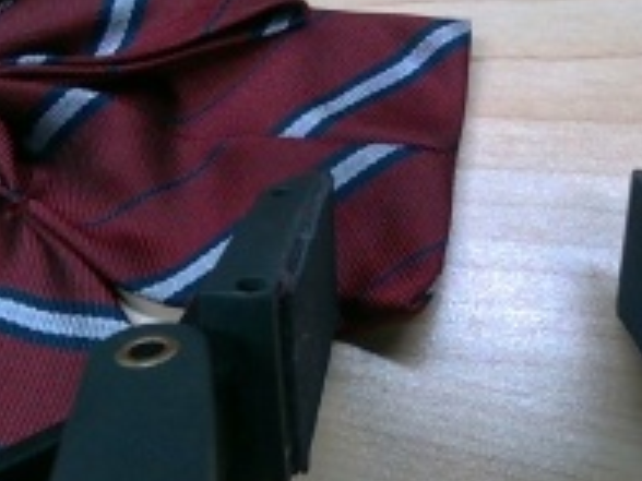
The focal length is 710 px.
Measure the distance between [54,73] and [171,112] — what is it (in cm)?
2.0

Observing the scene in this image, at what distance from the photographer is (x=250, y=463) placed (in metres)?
0.074

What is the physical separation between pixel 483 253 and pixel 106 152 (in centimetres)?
6.4

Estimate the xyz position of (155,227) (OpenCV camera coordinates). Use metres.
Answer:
(-0.026, -0.002, 0.120)

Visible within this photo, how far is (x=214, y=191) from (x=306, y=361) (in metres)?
0.051

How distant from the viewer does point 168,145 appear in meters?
0.126

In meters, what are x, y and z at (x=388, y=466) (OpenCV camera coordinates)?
(0.010, 0.032, 0.103)

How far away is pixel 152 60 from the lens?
127mm

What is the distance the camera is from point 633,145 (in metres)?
0.120

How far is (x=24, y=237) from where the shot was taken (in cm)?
12.0

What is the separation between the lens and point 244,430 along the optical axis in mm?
73

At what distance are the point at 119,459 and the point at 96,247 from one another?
0.220 feet

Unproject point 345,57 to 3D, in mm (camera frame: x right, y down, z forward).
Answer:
(5, -33, 128)

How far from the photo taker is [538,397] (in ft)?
0.341

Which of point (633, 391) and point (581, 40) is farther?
point (581, 40)

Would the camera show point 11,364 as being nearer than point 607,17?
Yes

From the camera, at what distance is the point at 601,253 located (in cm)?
11.3

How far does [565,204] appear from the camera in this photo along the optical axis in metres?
0.117

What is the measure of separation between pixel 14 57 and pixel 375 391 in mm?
82

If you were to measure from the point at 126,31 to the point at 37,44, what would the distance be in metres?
0.014

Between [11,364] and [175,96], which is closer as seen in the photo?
[11,364]
